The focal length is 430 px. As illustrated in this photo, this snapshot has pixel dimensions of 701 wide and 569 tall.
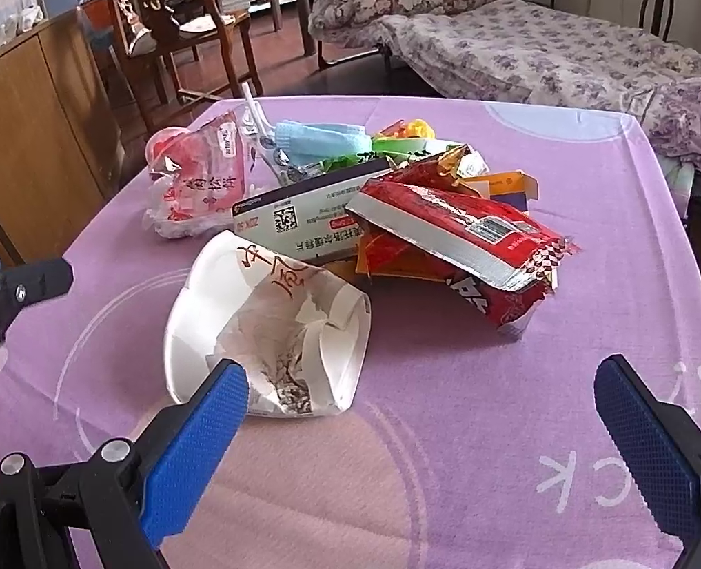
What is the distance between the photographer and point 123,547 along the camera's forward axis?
5.0 cm

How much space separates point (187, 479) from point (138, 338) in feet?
0.621

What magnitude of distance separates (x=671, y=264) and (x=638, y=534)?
0.167 metres

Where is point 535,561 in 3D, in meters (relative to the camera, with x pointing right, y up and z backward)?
(0.066, -0.112, -0.130)

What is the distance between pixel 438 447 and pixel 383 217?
10.2 centimetres

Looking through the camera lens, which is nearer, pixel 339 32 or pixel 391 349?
pixel 391 349

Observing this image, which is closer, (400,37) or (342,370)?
(342,370)

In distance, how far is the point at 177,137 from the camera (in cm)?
23.3

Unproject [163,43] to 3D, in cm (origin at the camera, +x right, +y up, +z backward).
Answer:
(-68.1, 79.1, -119.3)

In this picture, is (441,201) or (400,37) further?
(400,37)

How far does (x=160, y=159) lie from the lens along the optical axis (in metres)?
0.239

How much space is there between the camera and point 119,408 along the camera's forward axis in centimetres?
21.1

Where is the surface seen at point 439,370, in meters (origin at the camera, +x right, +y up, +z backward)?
(0.042, -0.042, -0.198)

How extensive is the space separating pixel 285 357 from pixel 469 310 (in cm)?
9.8

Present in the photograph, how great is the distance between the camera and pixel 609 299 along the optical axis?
0.664ft

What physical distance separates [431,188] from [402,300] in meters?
0.073

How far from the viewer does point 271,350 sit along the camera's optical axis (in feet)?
0.633

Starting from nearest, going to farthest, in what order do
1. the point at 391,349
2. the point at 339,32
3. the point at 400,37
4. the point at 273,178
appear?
the point at 391,349 → the point at 273,178 → the point at 400,37 → the point at 339,32

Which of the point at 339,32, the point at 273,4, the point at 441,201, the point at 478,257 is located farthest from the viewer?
the point at 273,4

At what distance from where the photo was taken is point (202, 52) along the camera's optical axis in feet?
8.411

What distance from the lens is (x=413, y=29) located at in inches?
42.25

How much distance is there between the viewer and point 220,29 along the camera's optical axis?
119.5 centimetres

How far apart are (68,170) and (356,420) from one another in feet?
3.703
